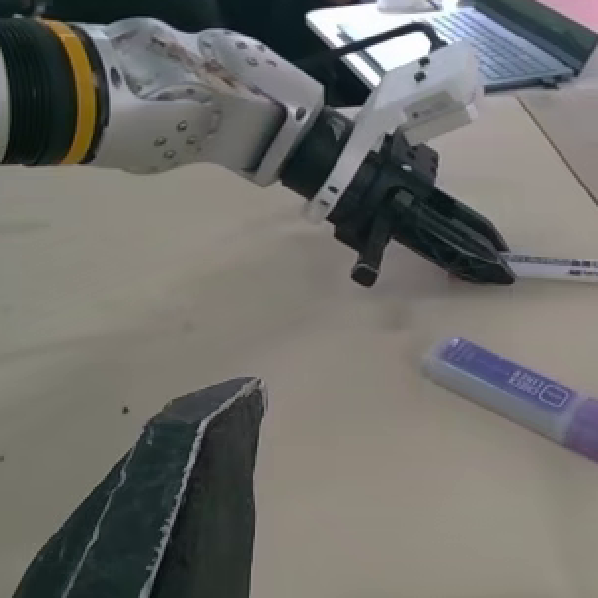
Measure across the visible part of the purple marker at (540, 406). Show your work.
Real size ≈ 2.3 cm
Endpoints: (530, 427), (553, 381)
Size in the image = √((553 − 530)² + (427 − 381)²) = 51 px
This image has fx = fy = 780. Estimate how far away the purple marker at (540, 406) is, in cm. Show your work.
Distance from the camera = focal length × real size ÷ size in the image = 780 × 2.3 ÷ 51 = 35.2 cm
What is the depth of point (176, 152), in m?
0.359
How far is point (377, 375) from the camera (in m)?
0.375
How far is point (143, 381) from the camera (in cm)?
36.5
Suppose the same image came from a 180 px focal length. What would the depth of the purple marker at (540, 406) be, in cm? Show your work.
Distance from the camera = focal length × real size ÷ size in the image = 180 × 2.3 ÷ 51 = 8.1 cm
